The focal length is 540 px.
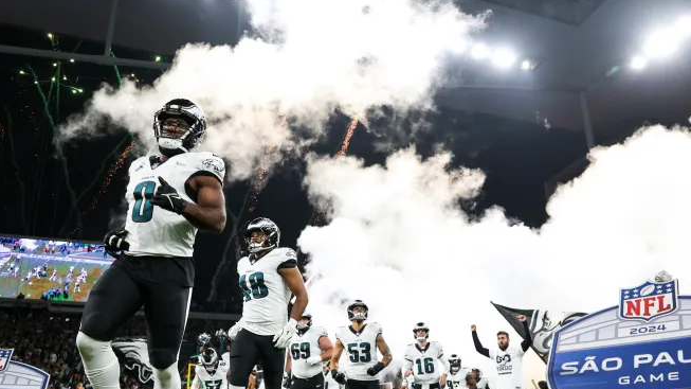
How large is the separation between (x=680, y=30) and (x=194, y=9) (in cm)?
1522

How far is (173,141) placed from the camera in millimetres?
3434

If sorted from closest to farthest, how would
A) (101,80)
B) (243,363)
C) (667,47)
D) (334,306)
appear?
1. (243,363)
2. (667,47)
3. (101,80)
4. (334,306)

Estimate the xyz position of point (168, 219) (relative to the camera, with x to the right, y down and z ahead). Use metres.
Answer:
(-1.06, 0.15, 3.24)

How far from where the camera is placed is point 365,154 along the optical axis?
2348 centimetres

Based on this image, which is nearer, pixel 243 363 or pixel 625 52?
pixel 243 363

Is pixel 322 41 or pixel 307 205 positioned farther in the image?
pixel 307 205

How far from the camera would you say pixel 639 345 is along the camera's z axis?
6.41 meters

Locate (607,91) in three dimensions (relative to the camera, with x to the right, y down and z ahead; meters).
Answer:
(9.96, -3.89, 20.78)

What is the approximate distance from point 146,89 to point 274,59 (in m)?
5.71

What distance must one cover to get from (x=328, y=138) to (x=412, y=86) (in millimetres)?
4378

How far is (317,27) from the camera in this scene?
17.5 m

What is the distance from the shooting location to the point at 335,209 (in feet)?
80.9

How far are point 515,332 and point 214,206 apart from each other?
10687 millimetres

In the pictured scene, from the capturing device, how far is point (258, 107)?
791 inches

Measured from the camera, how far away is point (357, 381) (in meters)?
7.46

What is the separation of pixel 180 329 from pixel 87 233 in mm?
23105

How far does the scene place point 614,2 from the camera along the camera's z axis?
17.4 m

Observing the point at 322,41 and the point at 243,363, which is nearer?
the point at 243,363

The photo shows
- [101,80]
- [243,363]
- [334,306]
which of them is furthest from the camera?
[334,306]

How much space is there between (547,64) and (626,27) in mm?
2983

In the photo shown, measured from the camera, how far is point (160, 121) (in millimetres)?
3461

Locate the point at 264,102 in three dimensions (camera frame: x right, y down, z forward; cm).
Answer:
(-297, -334, 1990)
